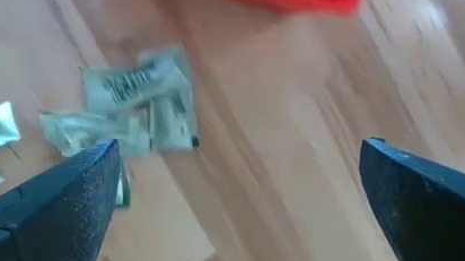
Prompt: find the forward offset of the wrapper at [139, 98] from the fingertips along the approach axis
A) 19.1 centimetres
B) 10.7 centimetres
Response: B) 10.7 centimetres

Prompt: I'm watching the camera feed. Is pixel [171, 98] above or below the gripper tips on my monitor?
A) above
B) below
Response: A) above

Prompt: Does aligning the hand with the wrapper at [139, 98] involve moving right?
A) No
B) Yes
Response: A) No

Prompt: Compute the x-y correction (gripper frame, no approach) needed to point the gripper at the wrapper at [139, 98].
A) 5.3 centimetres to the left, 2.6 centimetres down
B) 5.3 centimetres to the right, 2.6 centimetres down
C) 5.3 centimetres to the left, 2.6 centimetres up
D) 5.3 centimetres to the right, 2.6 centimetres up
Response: A) 5.3 centimetres to the left, 2.6 centimetres down

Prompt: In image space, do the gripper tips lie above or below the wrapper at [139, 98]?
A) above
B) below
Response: B) below

